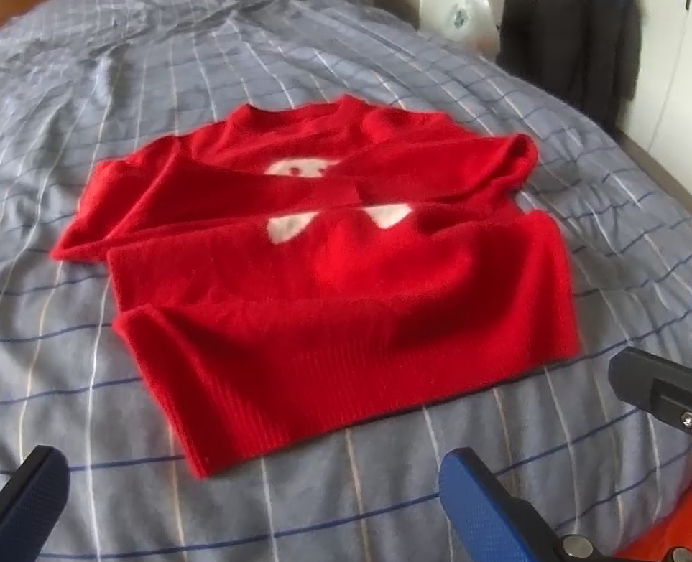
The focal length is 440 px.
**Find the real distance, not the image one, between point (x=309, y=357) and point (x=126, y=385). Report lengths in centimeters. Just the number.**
11.1

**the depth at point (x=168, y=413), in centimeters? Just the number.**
21.3

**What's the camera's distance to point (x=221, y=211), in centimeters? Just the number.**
33.6

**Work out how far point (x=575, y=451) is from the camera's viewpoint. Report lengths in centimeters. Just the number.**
24.9

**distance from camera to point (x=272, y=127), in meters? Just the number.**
0.477

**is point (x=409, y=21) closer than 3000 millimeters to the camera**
yep

